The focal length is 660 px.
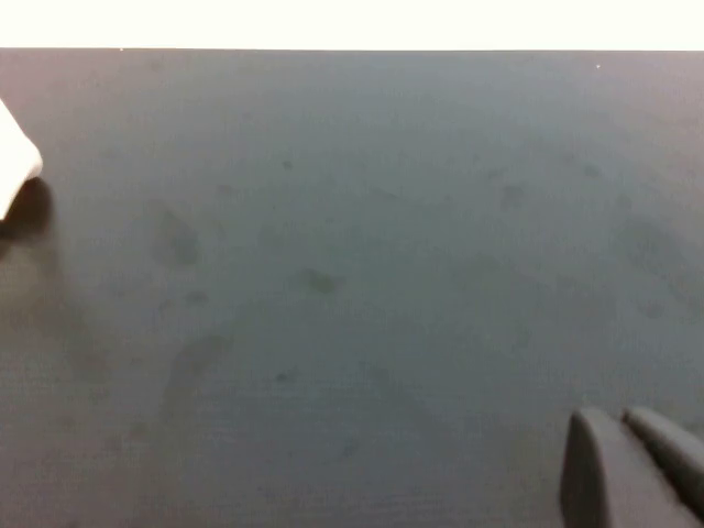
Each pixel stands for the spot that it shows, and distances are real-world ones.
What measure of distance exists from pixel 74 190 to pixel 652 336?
0.913ft

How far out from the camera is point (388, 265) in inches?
12.14

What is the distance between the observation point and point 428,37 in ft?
1.619

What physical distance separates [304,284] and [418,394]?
0.074 meters

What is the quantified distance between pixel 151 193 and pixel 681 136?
31.5cm

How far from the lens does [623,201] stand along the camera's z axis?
35.7 centimetres

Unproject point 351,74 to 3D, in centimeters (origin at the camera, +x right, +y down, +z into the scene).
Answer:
(0.6, -13.0, 43.8)

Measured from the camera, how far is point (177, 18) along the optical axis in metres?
0.485

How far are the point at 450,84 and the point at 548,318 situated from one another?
206mm

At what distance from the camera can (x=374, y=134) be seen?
1.274ft

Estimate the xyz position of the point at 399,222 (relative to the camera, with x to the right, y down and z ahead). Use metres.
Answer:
(0.029, -0.024, 0.332)

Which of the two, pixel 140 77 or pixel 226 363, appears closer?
pixel 226 363

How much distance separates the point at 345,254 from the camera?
31.2 centimetres

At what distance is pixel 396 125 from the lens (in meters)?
0.397

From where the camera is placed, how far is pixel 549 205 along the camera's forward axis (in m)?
0.350

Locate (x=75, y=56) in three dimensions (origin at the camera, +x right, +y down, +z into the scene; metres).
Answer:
(-0.170, -0.137, 0.426)

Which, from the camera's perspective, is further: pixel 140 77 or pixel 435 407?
pixel 140 77

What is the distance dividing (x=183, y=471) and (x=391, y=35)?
0.370 m

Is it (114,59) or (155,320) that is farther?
(114,59)

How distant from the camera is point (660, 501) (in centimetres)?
8.2

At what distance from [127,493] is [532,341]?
0.169 meters
